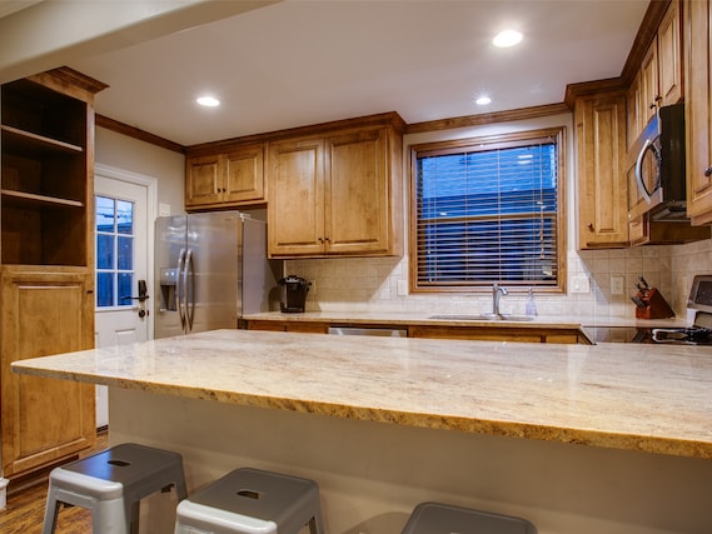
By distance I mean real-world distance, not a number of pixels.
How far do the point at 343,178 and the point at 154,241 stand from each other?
168 cm

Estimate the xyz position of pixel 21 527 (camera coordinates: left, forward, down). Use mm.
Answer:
(1554, 2093, 1212)

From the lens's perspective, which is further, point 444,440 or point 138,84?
point 138,84

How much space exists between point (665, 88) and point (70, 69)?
310 cm

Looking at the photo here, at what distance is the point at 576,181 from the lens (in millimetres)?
3058

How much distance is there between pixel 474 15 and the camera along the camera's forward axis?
2035 mm

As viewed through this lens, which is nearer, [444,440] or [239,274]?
[444,440]

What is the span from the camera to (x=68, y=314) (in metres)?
2.65

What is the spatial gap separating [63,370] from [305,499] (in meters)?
0.71

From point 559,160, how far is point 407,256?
1348 millimetres

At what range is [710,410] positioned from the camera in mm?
729

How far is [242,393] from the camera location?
91 cm

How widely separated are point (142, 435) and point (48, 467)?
1550 mm

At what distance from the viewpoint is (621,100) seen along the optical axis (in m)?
2.68

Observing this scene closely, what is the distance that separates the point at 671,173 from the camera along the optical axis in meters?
1.66

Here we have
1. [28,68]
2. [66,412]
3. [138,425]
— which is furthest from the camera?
[66,412]

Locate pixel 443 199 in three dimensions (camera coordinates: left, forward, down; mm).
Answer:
(-714, 3535, -550)

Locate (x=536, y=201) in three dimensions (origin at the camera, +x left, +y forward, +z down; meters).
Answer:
(-1.35, 3.24, -0.49)

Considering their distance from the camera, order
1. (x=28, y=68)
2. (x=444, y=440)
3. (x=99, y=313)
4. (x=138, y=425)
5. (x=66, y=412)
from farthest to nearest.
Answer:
(x=99, y=313)
(x=66, y=412)
(x=28, y=68)
(x=138, y=425)
(x=444, y=440)

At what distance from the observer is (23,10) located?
6.78 ft

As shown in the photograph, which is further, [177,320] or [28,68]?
[177,320]

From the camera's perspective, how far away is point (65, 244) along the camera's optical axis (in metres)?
2.78

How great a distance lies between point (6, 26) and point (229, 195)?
190cm
